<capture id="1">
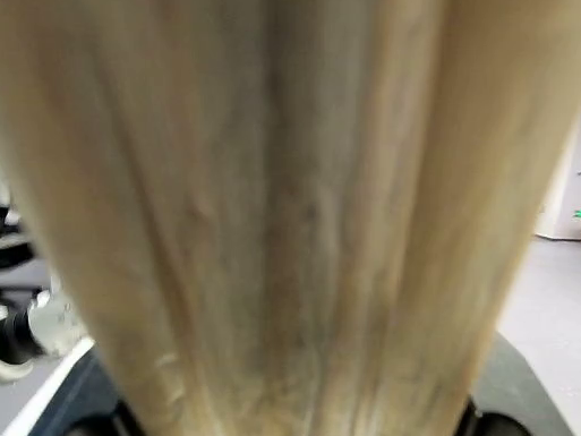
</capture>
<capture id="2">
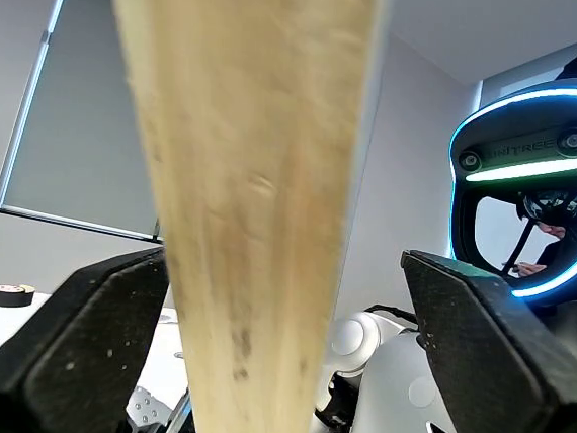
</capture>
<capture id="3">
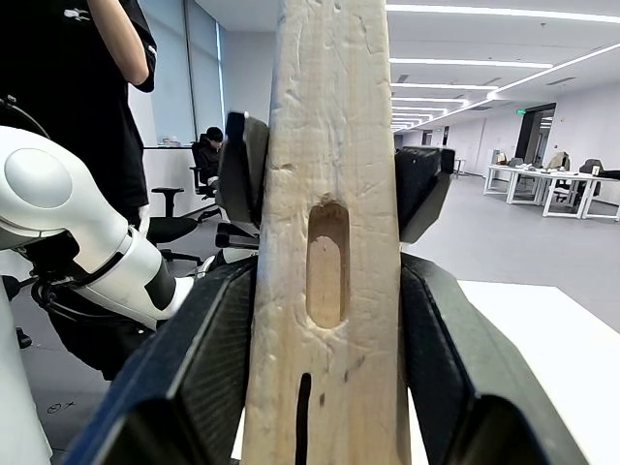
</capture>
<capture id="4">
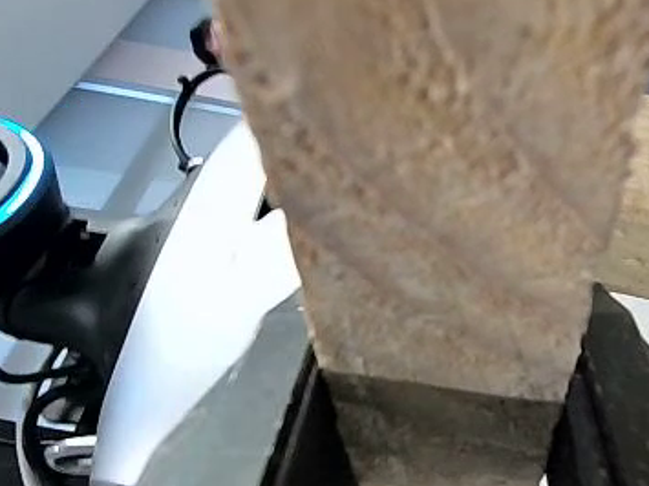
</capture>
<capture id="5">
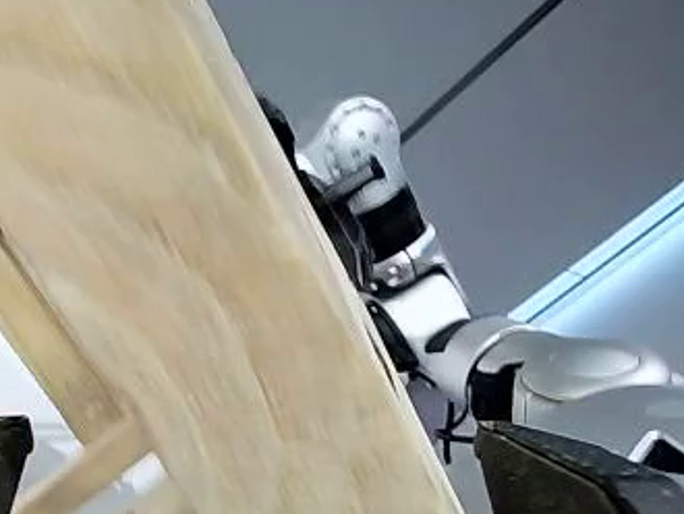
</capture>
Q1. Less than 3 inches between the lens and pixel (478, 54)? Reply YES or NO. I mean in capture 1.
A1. YES.

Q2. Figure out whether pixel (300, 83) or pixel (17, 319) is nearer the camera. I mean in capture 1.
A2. pixel (300, 83)

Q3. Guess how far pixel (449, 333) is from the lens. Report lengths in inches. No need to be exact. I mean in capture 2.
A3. 3

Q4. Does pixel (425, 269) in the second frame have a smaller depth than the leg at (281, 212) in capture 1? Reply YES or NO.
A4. NO.

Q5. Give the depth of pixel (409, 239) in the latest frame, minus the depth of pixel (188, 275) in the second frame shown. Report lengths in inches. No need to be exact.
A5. 15

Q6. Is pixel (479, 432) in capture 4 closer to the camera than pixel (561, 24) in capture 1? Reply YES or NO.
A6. NO.

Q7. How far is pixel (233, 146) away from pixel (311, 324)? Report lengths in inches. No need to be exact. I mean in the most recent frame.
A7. 1

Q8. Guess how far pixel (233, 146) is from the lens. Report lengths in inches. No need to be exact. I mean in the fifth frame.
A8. 3

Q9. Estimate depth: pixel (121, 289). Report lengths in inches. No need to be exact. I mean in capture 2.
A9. 3

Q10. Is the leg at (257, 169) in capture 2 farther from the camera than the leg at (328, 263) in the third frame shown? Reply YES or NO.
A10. NO.

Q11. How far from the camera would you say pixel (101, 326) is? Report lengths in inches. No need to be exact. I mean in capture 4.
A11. 10

